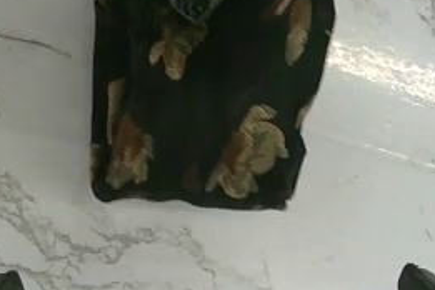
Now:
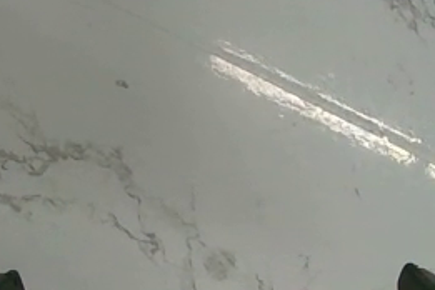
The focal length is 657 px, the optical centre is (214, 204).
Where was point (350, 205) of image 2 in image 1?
[423, 248]
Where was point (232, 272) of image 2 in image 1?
out of view
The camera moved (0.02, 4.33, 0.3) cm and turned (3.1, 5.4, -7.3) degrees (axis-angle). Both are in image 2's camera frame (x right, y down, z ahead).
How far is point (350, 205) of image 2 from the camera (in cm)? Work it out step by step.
In image 1: (423, 248)
Lens distortion: small
With the camera's turn undone = (423, 248) rotated by (-3.1, -5.4, 7.3) degrees = (348, 304)
Shift in y = 304 - 205 = 99 px
Pixels from centre = 304 - 204 = 100 px
Depth = (focal length × move down - pixels from centre × move ahead) / shift = (657 × 4.33 - 100 × 0.3) / 99 = (2844.81 - 30) / 99 = 2814.81 / 99 = 28.4 cm
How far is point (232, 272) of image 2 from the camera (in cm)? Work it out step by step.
In image 1: out of view, so can't triangulate
Depth ≈ 28.0 cm
